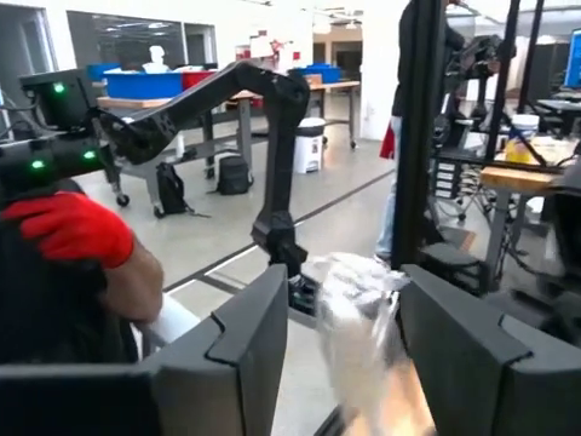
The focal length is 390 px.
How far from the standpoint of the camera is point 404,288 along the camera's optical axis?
10.2 cm

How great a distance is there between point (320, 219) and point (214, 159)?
1638 millimetres

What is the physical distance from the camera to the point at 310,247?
2.850 metres

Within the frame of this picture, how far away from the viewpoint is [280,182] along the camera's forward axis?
26.17 inches

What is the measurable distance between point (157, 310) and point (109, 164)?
37.7cm

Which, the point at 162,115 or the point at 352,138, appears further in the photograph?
the point at 352,138

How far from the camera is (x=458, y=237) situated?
9.544ft

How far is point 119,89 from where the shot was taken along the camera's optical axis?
311.4 centimetres

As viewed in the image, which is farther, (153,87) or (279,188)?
(153,87)

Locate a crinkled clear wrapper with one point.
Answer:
(349, 302)

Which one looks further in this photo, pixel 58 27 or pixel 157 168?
pixel 58 27

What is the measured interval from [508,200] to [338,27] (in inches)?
178.31

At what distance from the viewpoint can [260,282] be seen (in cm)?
9.1

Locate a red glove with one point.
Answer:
[79,230]

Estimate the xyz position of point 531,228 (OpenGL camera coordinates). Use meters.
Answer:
(1.706, -0.072, -2.666)

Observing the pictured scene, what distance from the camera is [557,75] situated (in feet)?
10.072

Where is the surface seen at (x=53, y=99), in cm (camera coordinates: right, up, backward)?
(-28.0, 14.0, -47.6)

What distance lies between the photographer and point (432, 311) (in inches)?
3.23

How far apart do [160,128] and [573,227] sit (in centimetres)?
48.2
